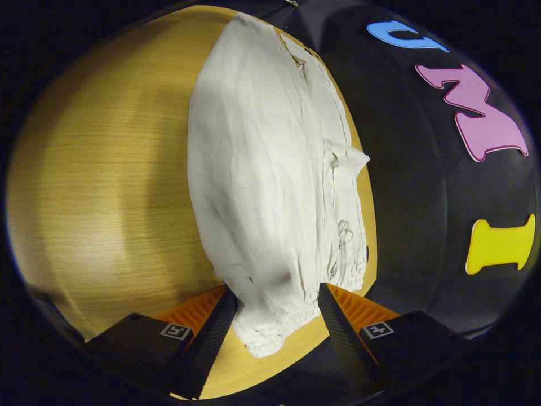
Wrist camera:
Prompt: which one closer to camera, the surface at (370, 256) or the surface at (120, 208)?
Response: The surface at (120, 208)

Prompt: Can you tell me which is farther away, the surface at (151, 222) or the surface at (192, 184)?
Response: The surface at (192, 184)

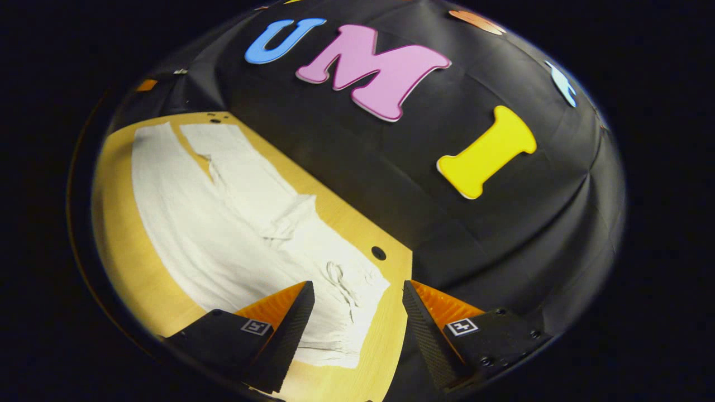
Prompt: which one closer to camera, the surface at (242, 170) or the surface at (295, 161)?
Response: The surface at (242, 170)

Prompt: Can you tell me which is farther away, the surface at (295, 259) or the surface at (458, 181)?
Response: The surface at (458, 181)

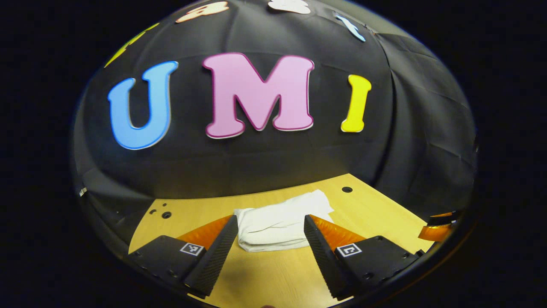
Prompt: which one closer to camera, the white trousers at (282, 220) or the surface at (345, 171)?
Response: The white trousers at (282, 220)

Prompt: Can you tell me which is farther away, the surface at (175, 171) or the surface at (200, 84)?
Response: The surface at (175, 171)

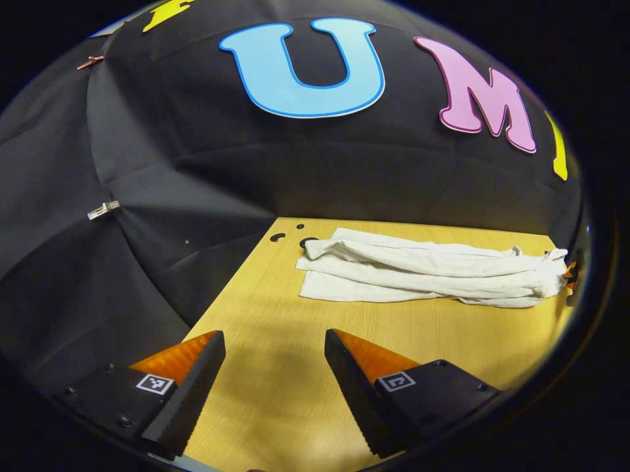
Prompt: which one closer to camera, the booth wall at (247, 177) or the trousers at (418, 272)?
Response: The trousers

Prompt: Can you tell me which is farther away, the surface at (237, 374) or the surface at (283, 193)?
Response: The surface at (283, 193)

